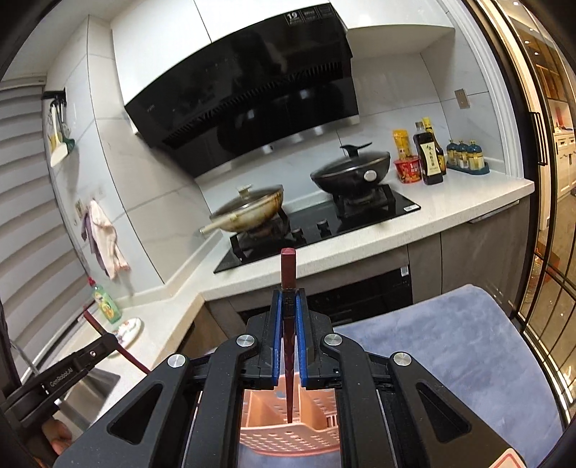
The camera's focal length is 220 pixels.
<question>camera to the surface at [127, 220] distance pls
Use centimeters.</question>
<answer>62.8 cm</answer>
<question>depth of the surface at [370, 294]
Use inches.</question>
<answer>26.1 in</answer>
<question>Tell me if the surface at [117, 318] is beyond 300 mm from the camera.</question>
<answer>Yes</answer>
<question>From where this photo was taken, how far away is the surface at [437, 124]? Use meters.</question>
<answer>0.898 m</answer>
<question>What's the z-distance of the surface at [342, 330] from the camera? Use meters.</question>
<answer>0.422 m</answer>
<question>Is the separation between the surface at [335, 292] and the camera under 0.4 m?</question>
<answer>No</answer>
